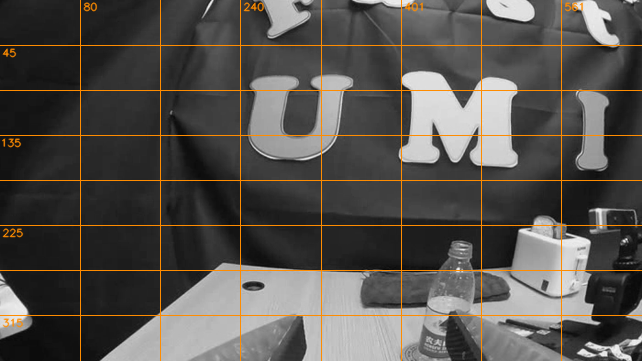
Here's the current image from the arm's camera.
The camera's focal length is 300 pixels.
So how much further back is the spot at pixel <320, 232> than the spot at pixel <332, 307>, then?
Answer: About 0.231 metres
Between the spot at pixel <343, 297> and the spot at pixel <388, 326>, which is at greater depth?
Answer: The spot at pixel <343, 297>
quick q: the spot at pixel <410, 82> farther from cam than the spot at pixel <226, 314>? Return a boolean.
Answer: True
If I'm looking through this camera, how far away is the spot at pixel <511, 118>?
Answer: About 0.678 metres
